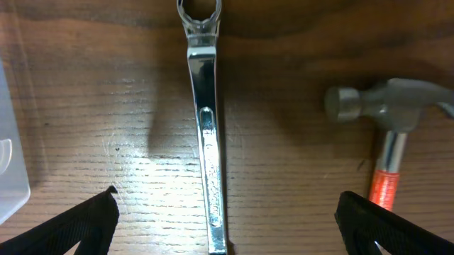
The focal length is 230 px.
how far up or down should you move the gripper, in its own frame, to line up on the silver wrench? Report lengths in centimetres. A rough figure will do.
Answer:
Up: 7 centimeters.
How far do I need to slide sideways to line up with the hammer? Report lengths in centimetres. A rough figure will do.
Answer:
Right: 7 centimeters.
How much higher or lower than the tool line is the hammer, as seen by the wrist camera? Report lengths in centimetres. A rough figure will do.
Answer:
Up: 4 centimeters.
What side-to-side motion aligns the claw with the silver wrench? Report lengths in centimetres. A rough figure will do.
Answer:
Left: 1 centimeter.
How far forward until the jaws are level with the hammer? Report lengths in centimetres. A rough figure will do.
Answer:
2 centimeters.
